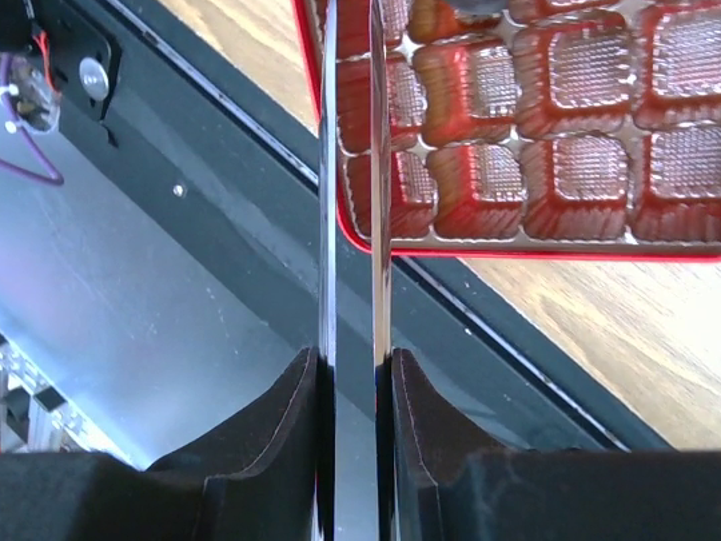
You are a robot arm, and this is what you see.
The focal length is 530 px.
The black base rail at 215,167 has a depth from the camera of 37.9 cm.
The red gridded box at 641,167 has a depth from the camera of 22.9 cm.
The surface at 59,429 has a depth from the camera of 70.3 cm.
